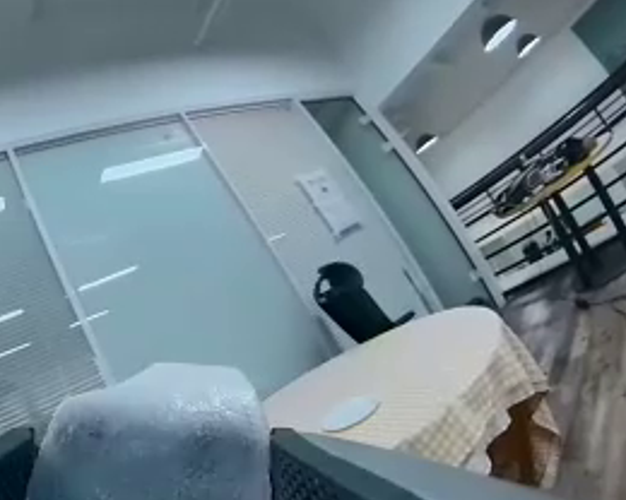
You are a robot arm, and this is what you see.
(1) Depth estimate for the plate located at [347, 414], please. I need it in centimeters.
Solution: 89.1 cm
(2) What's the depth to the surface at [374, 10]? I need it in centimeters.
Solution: 324.7 cm
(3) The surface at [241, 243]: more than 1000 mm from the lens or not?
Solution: yes
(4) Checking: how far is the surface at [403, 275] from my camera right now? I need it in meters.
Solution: 2.652 m
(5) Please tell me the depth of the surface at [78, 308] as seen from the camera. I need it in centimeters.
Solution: 123.8 cm
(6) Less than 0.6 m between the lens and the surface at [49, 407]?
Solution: no
